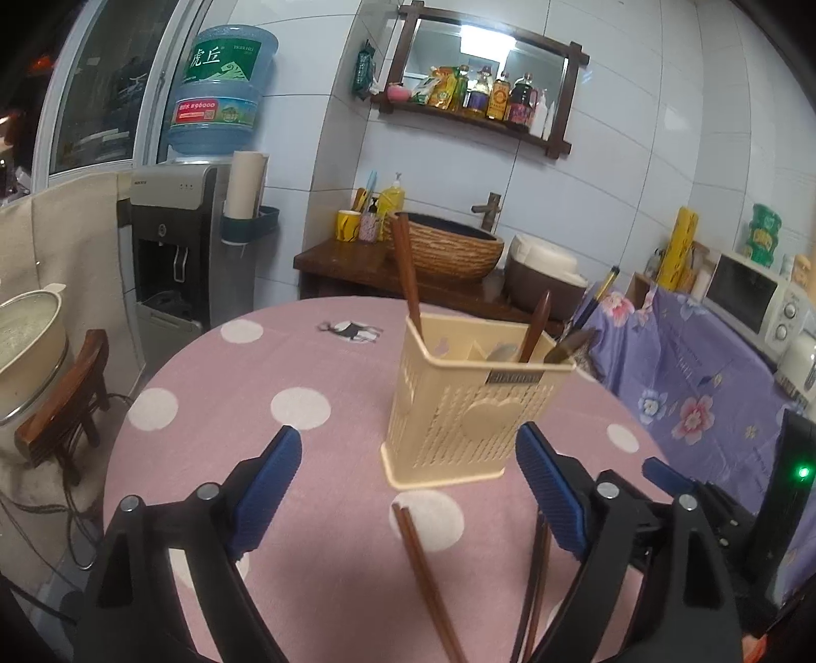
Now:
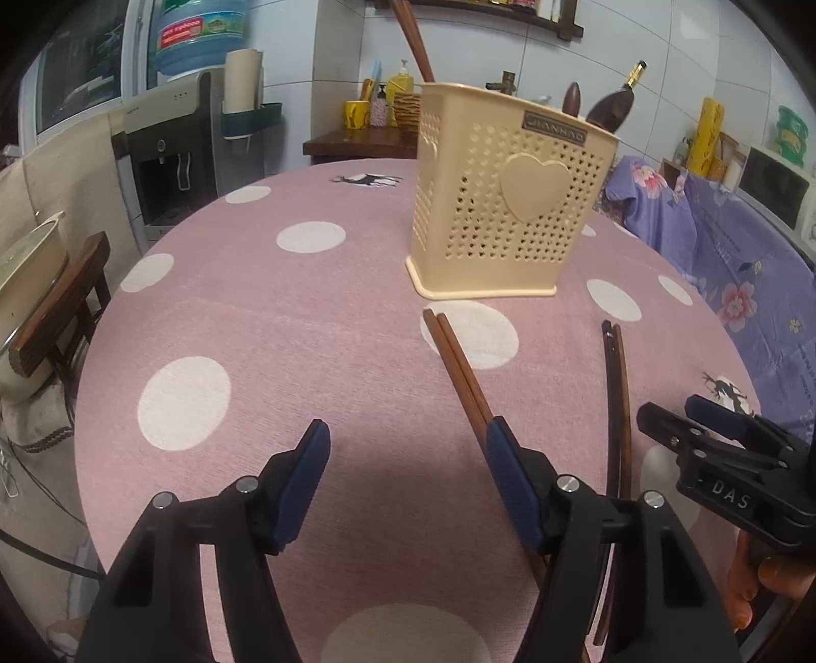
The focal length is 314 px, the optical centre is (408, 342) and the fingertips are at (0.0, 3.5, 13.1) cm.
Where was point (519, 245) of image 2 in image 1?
[473, 453]
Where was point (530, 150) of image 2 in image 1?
[490, 396]
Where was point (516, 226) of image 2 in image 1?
[471, 443]
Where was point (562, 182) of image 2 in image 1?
[514, 411]
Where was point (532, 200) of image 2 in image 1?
[486, 427]
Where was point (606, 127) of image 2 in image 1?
[562, 358]
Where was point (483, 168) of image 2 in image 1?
[449, 414]
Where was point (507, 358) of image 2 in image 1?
[452, 542]
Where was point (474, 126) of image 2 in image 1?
[445, 389]
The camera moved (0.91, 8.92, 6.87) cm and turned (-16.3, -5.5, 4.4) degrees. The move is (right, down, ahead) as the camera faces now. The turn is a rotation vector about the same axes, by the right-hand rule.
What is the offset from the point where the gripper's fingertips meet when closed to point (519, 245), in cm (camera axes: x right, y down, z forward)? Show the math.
In image 1: (473, 453)
Lens distortion: too large to triangulate
Estimated depth ~ 21.3 cm
Right of the camera ~ 8.2 cm
Down from the camera ~ -7.2 cm
Offset = (right, down, depth) - fingertips = (8.2, -7.2, 21.3) - (0.0, 3.5, 13.1) = (8.2, -10.7, 8.2) cm
Between the fingers? no
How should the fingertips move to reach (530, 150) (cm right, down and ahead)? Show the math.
In image 1: (490, 396)
Lens distortion: too large to triangulate
Estimated depth ~ 15.6 cm
Right of the camera ~ 7.5 cm
Down from the camera ~ -11.9 cm
Offset = (right, down, depth) - fingertips = (7.5, -11.9, 15.6) - (0.0, 3.5, 13.1) = (7.5, -15.4, 2.5) cm
Between the fingers? no
